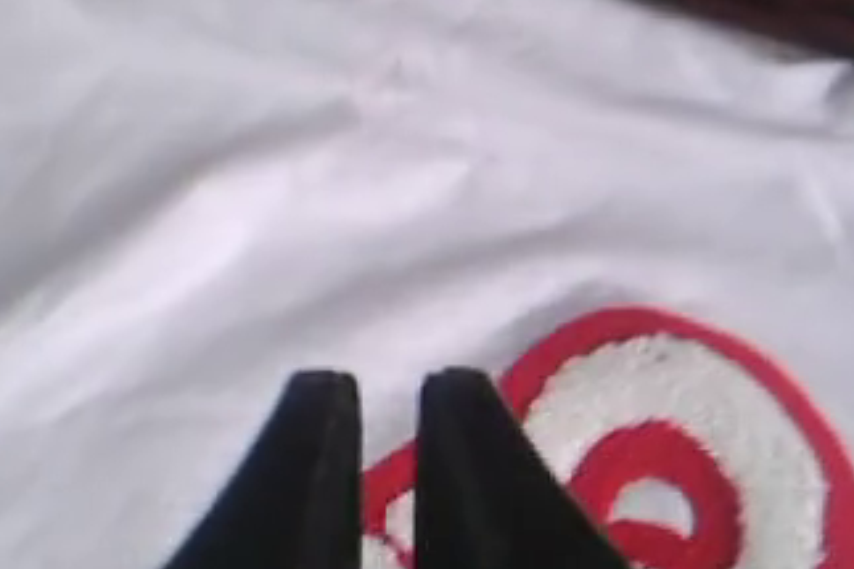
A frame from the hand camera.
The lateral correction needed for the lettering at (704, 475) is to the right.
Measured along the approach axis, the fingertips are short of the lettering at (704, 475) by 13 cm.
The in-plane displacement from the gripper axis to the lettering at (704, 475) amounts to 7 cm to the right and 10 cm down.
